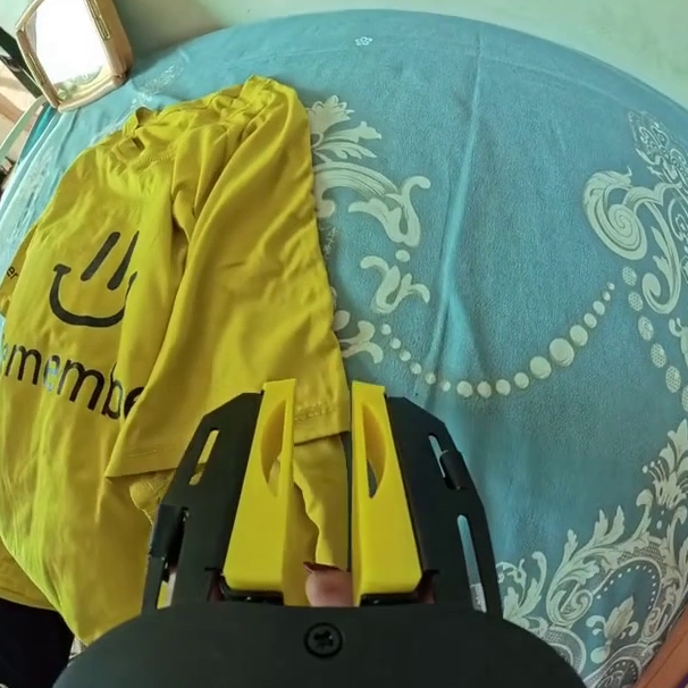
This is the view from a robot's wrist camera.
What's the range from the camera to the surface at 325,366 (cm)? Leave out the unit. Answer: 26.1
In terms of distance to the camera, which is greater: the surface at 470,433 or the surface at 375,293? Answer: surface at 375,293
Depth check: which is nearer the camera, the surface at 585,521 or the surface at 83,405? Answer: surface at 585,521
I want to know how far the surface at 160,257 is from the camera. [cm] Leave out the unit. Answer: 33.4
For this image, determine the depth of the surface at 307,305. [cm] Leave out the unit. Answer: 28.0
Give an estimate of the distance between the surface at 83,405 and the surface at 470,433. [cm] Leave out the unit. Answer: 44.6
